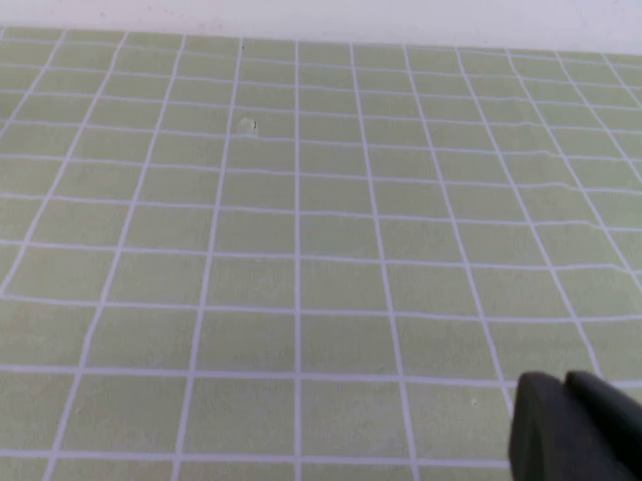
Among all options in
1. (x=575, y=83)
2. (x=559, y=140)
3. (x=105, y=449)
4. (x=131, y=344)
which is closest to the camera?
(x=105, y=449)

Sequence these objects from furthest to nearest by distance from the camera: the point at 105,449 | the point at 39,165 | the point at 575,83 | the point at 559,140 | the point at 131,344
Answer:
the point at 575,83 > the point at 559,140 > the point at 39,165 > the point at 131,344 > the point at 105,449

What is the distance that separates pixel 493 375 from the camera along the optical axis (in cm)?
31.3

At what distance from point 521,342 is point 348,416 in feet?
0.363

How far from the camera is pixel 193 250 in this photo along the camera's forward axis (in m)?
0.351

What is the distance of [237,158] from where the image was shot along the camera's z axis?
42.1cm

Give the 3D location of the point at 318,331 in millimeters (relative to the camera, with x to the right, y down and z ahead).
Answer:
(0, 41, 319)

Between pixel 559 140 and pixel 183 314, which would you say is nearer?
pixel 183 314

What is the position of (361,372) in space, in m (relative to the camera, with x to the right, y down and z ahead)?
(0.021, 0.059, 0.304)

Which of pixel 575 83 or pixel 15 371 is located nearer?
pixel 15 371

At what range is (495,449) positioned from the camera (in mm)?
283

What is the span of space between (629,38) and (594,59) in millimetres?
50

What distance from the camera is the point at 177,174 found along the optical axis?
0.400 metres

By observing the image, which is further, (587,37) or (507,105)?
(587,37)

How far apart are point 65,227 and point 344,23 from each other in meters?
0.343

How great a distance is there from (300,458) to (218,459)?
1.39 inches

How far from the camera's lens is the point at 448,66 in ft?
1.849

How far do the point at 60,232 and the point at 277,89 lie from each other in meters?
0.223

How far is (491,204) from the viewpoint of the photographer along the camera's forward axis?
1.374 ft

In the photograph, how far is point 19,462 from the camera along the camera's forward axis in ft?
0.819

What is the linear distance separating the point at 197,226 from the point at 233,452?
0.148 m

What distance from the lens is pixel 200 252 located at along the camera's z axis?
0.350 metres

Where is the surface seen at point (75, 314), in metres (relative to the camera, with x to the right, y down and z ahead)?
(-0.122, 0.030, 0.308)
